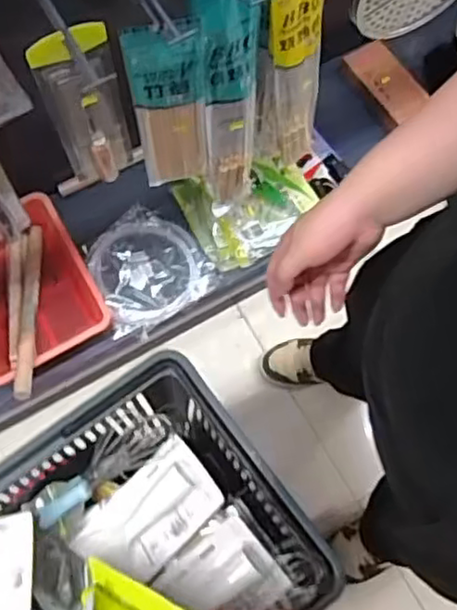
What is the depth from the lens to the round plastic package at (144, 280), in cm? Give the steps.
Edge pixels: (114, 328), (214, 264)
Real size across the view ≈ 25.6 cm
Size in pixels = √((214 − 114)² + (328 − 264)²) = 119 px
Focal length ≈ 660 px
Distance = focal length × real size ÷ size in pixels = 660 × 25.6 ÷ 119 = 142.0 cm
